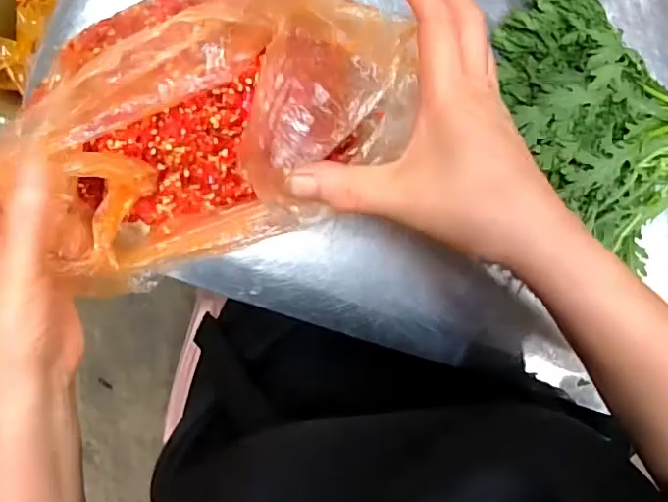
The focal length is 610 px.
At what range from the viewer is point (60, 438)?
27.8cm

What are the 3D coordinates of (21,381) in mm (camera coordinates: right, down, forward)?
(-145, 63, 254)

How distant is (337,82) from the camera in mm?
265

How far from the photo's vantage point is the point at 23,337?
0.819ft

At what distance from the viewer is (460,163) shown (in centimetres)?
25.5

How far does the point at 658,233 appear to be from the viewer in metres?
0.405

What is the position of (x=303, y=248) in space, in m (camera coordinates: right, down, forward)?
(-0.019, -0.002, 0.375)

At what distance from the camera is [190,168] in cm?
33.7

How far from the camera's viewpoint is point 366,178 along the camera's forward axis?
260 millimetres

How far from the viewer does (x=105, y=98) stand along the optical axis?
0.294 m

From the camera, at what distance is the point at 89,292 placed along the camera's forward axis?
1.024 feet
